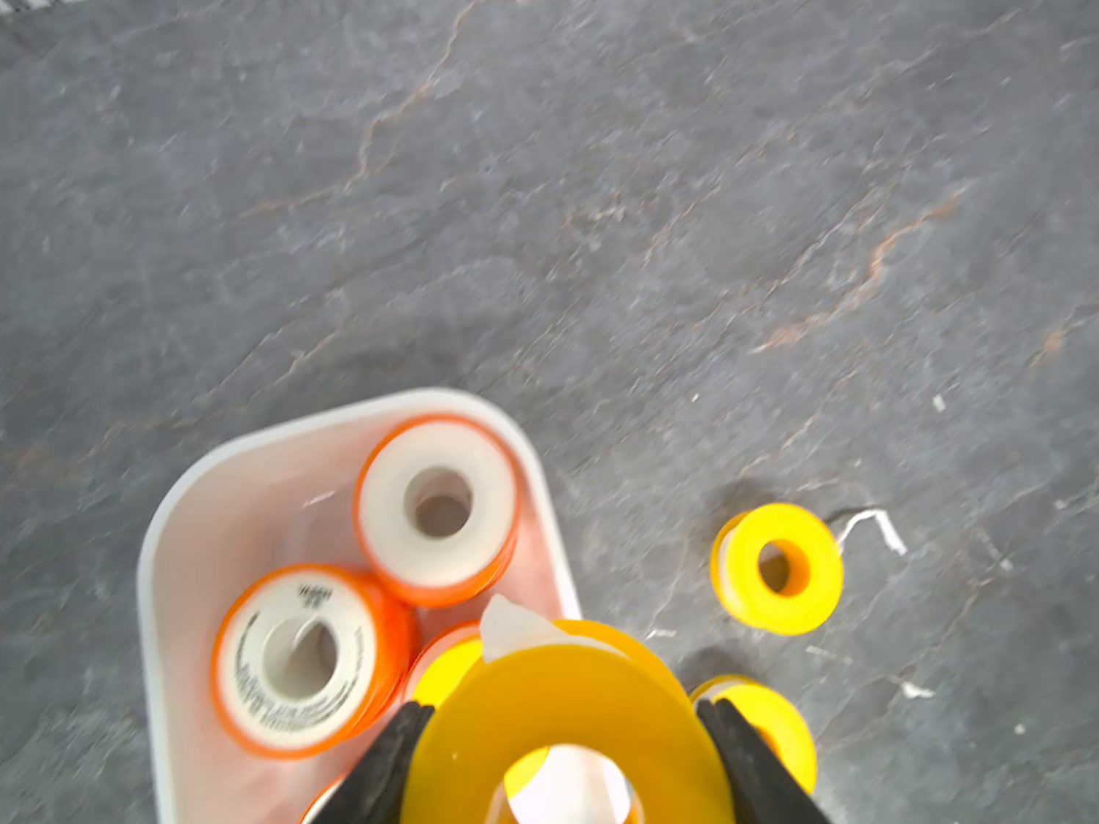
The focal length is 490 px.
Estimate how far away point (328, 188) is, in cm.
30.1
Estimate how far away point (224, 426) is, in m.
0.271
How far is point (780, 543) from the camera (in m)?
0.251
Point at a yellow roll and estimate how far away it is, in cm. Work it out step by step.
Pixel: (789, 613)
Edges: (762, 628), (793, 505)
Span in the image = √((793 - 762)² + (628 - 505)²) = 127 px
Actual span ≈ 5.9 cm
Distance = focal length · actual span / span in the image = 490 · 5.9 / 127 = 22.8 cm
